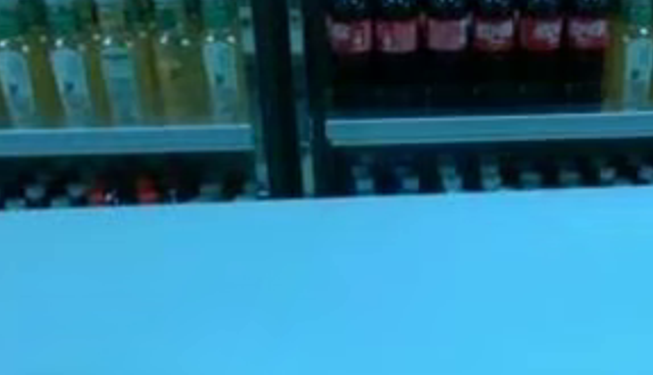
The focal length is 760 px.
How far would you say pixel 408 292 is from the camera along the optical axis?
507 mm

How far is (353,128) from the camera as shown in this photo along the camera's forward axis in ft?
3.742

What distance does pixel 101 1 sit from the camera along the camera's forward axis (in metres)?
1.167

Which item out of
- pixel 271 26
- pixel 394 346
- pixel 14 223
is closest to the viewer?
pixel 394 346

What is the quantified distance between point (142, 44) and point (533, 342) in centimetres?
88.3

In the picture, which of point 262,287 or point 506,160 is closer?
point 262,287

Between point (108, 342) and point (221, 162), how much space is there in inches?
36.36

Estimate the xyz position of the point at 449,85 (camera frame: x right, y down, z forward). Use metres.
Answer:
(0.190, -0.156, 1.158)

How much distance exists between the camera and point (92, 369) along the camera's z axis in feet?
1.490

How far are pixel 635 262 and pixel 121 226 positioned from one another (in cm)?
40.7

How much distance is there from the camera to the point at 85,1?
1195 millimetres

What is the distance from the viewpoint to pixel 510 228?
0.590 metres

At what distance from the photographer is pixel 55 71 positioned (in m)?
1.191

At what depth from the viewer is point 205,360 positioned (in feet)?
1.480

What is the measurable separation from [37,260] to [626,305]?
425mm

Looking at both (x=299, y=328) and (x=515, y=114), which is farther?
(x=515, y=114)

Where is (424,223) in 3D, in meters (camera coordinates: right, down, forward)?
(0.081, 0.030, 0.611)

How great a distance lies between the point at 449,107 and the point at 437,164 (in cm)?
19.0

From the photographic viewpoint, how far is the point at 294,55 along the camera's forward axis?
3.435 ft

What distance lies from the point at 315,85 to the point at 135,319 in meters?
0.643

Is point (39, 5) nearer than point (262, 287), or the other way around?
point (262, 287)

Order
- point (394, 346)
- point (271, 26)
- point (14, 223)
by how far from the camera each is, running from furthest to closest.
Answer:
point (271, 26), point (14, 223), point (394, 346)

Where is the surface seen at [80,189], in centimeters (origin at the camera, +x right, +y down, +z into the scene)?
(-40.5, 0.8, 137.0)
